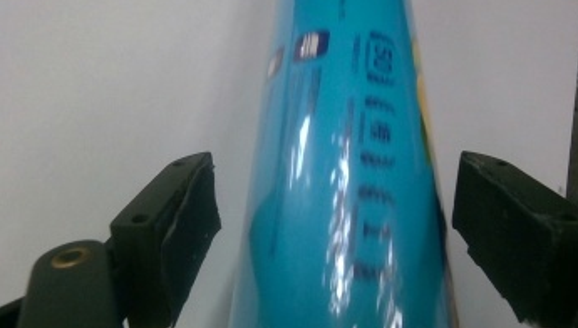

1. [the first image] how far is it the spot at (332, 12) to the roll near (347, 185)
roughly 5.5cm
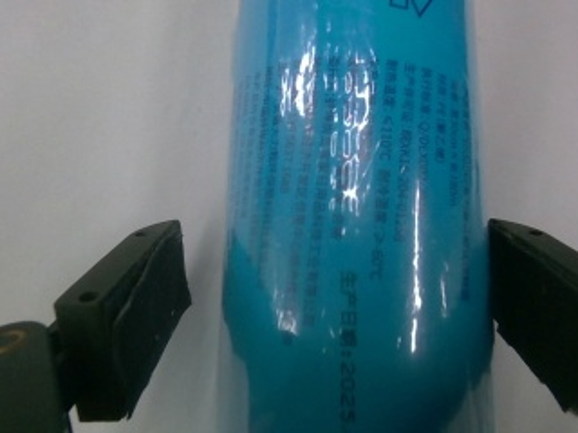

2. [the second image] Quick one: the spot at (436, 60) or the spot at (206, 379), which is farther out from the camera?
the spot at (206, 379)
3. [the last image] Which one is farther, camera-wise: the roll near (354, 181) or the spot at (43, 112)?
the spot at (43, 112)
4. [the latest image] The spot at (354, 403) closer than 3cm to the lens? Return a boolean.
false
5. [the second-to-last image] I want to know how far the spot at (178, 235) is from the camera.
roughly 7.5cm
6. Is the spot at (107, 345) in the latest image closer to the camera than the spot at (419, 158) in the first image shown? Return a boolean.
true
